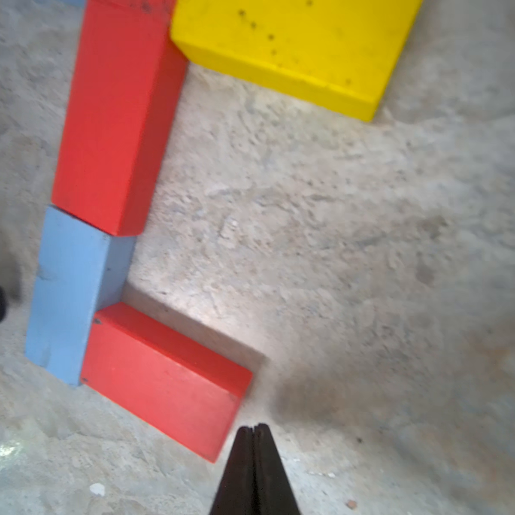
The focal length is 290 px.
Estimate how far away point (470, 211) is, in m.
0.08
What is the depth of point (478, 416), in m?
0.09
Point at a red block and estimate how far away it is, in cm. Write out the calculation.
Position in the image: (163, 379)
Endpoints: (88, 340), (234, 418)
Apparent size = sqrt((234 - 88)^2 + (418 - 340)^2) = 166 px
Physical size: about 6.1 cm
Distance = focal length * physical size / apparent size = 290 * 6.1 / 166 = 10.7 cm
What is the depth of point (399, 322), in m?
0.09
